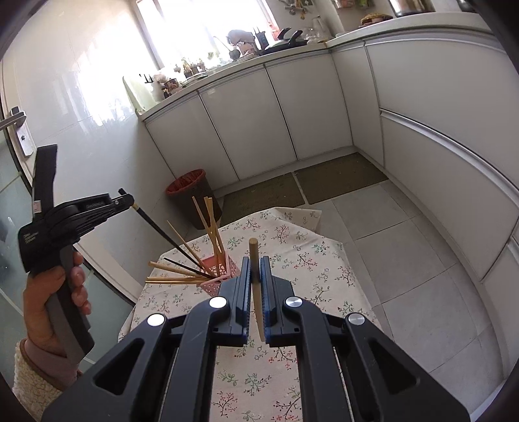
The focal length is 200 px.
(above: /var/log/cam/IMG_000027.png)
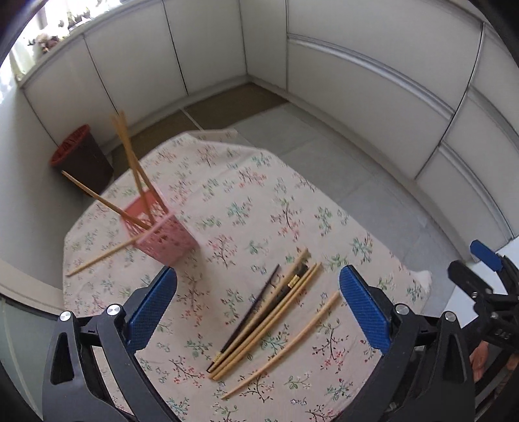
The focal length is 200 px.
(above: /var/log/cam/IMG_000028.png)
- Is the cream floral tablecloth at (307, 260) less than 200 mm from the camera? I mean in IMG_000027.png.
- no
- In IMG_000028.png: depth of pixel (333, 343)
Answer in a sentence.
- The range from the camera to pixel (333, 343) is 230 mm.
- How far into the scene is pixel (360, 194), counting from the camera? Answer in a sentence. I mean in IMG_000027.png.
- Relative to the camera, pixel (360, 194) sits at a depth of 932 mm.
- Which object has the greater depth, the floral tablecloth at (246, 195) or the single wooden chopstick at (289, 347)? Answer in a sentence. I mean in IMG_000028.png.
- Between the floral tablecloth at (246, 195) and the single wooden chopstick at (289, 347), the object deeper in the scene is the floral tablecloth.
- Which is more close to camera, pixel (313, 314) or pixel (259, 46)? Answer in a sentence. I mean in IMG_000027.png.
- Between pixel (313, 314) and pixel (259, 46), the one that comes first in depth is pixel (313, 314).
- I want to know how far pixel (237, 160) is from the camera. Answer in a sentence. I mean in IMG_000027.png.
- Relative to the camera, pixel (237, 160) sits at a depth of 1245 mm.
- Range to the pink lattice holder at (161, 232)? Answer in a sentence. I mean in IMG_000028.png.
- In camera coordinates, the pink lattice holder at (161, 232) has a depth of 242 mm.
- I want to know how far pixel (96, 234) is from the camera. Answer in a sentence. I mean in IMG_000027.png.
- Pixel (96, 234) sits 569 mm from the camera.
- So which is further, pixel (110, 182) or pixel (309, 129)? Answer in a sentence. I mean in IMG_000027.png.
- Comparing pixel (309, 129) and pixel (110, 182), the more distant object is pixel (309, 129).
